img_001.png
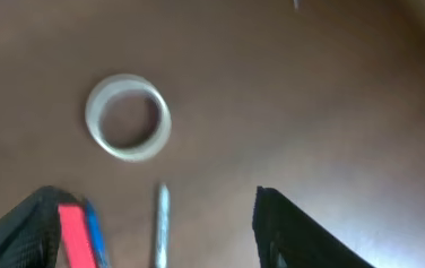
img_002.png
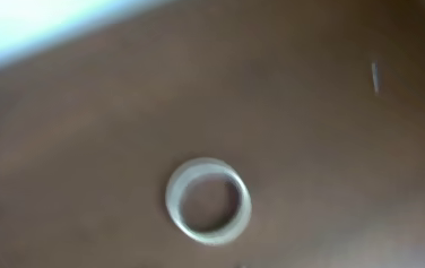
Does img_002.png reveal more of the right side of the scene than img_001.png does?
No.
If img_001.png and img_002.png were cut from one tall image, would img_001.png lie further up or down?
Down.
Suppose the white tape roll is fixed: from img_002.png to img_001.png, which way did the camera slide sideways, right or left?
Right.
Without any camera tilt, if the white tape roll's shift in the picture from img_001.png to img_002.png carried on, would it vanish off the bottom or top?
Bottom.
